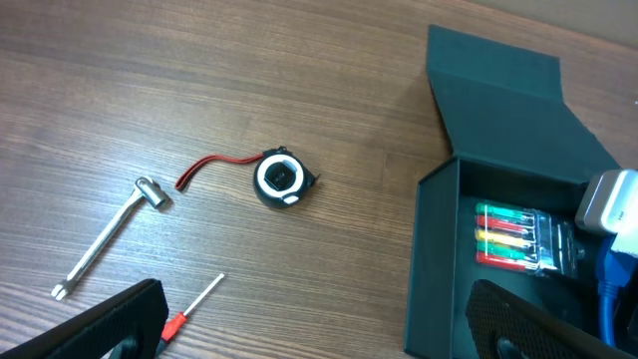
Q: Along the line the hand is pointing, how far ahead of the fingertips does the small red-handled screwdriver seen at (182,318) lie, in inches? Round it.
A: Estimated 5 inches.
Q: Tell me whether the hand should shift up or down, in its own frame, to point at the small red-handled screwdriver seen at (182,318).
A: Shift down.
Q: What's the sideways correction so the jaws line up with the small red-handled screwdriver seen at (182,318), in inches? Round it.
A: Maybe 5 inches left.
